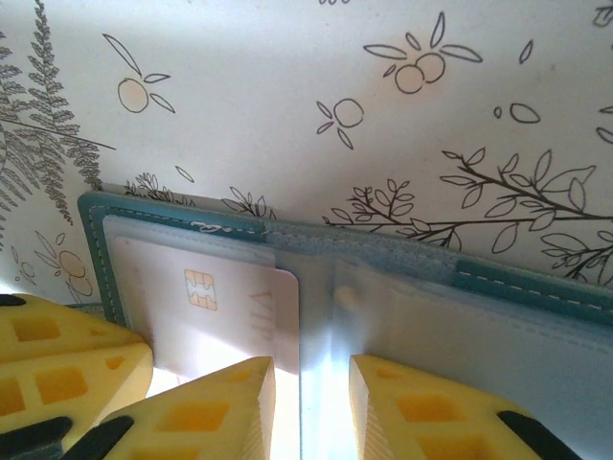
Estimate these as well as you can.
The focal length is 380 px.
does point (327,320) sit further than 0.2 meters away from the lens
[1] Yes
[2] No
[2]

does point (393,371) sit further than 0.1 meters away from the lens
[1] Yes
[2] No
[2]

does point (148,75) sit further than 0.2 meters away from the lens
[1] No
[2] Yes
[1]

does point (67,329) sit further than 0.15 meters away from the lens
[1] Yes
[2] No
[2]

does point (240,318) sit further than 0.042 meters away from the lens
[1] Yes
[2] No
[1]

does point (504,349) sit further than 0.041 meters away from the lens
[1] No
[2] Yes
[2]

